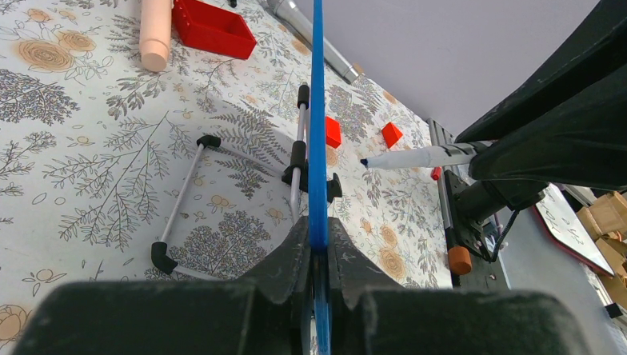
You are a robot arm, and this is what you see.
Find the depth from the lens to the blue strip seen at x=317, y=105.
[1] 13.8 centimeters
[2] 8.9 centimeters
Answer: 1
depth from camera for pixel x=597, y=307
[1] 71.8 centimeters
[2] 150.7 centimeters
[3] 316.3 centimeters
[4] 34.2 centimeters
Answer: 1
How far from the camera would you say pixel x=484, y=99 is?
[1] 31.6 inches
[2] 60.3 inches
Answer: 1
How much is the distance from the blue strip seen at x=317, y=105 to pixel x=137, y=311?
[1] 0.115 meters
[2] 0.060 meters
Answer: 1
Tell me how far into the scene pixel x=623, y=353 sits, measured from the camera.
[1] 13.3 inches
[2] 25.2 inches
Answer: 2
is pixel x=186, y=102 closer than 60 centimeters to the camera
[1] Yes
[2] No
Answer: 1
